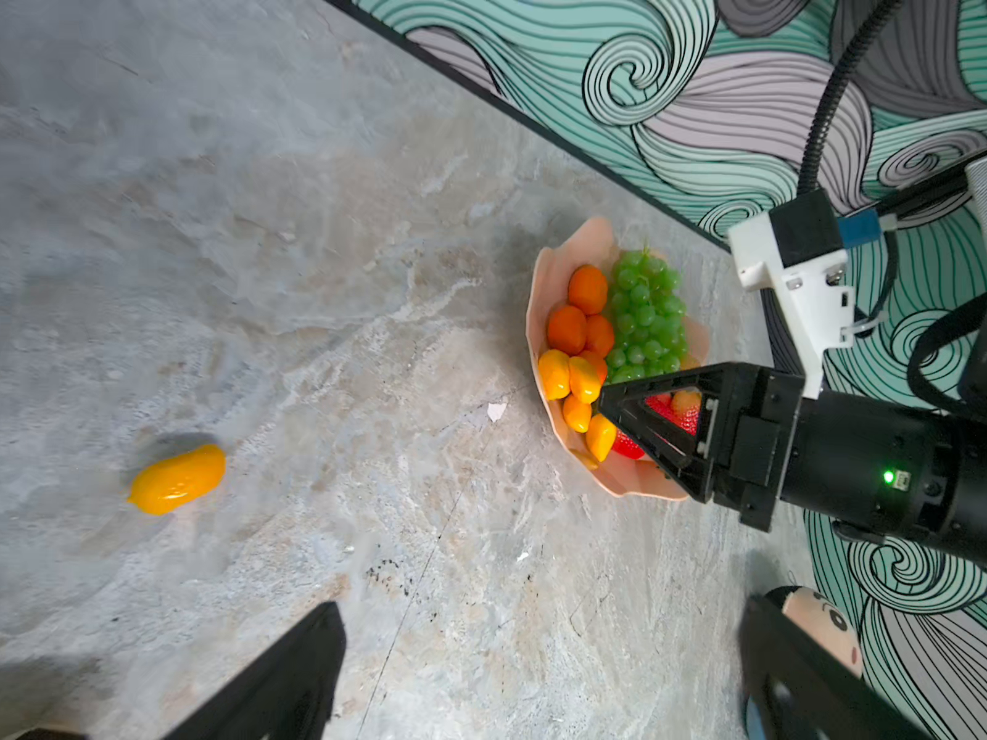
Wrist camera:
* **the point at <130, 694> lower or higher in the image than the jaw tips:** Lower
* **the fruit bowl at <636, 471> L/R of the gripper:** Right
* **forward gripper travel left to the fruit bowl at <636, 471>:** 24 centimetres
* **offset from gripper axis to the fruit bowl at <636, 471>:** Right 9 centimetres, down 15 centimetres
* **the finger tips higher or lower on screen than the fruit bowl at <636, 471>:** Lower
